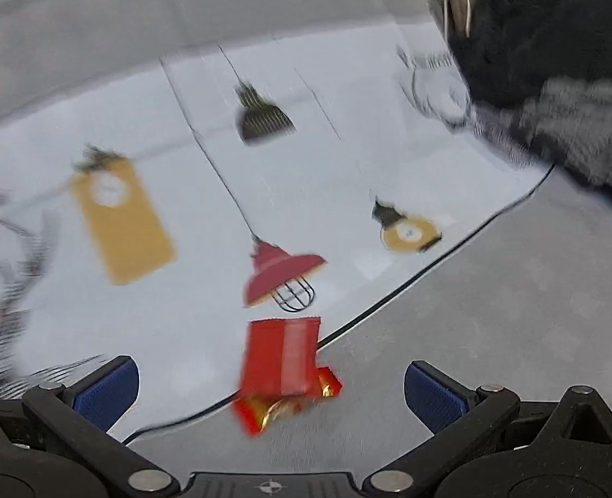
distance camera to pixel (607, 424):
0.065 metres
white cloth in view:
yes
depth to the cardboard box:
not in view
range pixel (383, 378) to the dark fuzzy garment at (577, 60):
0.522 metres
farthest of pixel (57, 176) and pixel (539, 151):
pixel (539, 151)
